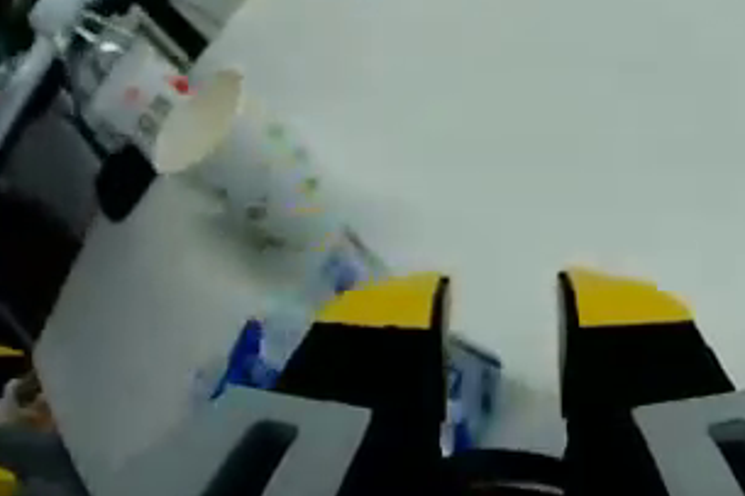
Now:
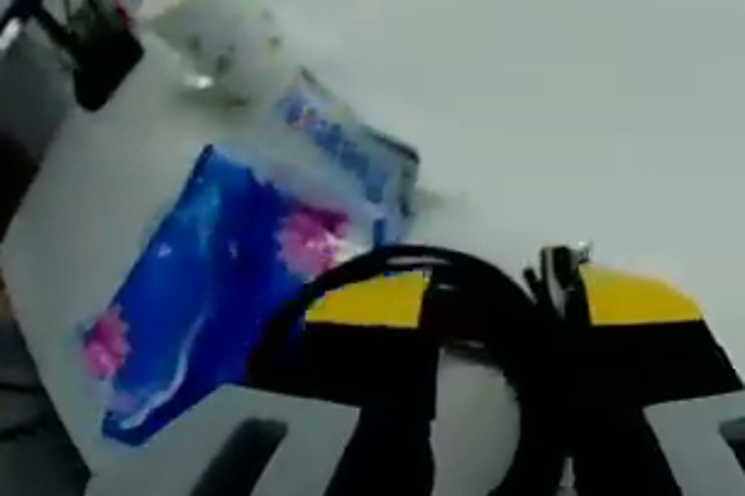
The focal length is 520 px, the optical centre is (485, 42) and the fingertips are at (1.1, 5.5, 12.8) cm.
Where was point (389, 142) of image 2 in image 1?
[469, 348]
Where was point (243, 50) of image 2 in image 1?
[276, 198]
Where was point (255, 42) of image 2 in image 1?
[289, 188]
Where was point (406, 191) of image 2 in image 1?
[489, 391]
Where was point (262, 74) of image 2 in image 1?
[300, 219]
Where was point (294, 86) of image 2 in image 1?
[340, 249]
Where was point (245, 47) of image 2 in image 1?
[279, 195]
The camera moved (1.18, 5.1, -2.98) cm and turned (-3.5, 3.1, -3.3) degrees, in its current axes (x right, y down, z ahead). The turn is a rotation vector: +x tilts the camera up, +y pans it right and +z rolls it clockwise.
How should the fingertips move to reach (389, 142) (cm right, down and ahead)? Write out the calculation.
In image 1: (469, 348)
Lens distortion: too large to triangulate
Estimated depth ≈ 17.9 cm
Right of the camera = (x - centre x) * depth / focal length = (389 - 485) * 17.9 / 520 = -3.3 cm
Down from the camera = (y - centre y) * depth / focal length = (142 - 42) * 17.9 / 520 = 3.4 cm
Offset = (right, down, depth) - fingertips = (-3.3, 3.4, 17.9) - (1.1, 5.5, 12.8) = (-4.4, -2.1, 5.1) cm
If I closed now, would that point be between the fingertips? no
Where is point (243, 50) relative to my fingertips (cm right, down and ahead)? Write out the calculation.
In image 1: (276, 198)
Lens distortion: too large to triangulate
Estimated depth ≈ 25.4 cm
Right of the camera ≈ -12.9 cm
Down from the camera ≈ 0.4 cm
Offset = (right, down, depth) - fingertips = (-12.9, 0.4, 25.4) - (1.1, 5.5, 12.8) = (-14.0, -5.1, 12.6) cm
If I closed now, would that point be between the fingertips? no
